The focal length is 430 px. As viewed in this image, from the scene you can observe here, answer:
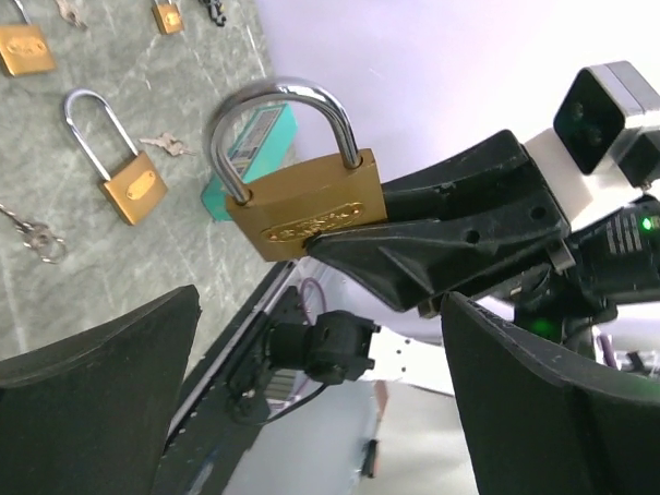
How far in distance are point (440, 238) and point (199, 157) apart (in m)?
0.354

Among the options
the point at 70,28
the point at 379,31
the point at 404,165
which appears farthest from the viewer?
the point at 404,165

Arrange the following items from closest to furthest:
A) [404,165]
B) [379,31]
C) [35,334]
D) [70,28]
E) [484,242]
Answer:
1. [484,242]
2. [35,334]
3. [70,28]
4. [379,31]
5. [404,165]

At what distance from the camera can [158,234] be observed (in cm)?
42.5

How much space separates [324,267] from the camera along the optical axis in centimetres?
78.4

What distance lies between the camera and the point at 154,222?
421mm

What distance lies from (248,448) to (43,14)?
503mm

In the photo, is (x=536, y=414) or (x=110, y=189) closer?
(x=536, y=414)

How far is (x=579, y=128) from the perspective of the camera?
0.211 metres

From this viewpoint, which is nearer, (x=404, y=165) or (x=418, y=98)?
(x=418, y=98)

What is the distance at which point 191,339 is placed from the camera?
0.468 ft

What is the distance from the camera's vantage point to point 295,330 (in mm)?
573

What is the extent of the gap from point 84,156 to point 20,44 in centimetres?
8.8

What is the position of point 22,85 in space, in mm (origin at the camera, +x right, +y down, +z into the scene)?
(-224, -118, 310)

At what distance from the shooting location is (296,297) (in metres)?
0.665

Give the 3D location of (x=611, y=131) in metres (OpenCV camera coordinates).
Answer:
(0.130, -0.053, 0.193)

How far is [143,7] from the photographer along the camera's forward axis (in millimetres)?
413

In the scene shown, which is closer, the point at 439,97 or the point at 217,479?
the point at 217,479

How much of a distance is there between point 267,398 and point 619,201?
493 mm

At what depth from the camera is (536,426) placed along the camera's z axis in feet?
0.250

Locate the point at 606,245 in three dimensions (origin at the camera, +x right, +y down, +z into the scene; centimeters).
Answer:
(16.6, -0.1, 25.2)

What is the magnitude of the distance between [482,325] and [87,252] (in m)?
0.346

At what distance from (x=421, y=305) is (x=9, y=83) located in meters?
0.323
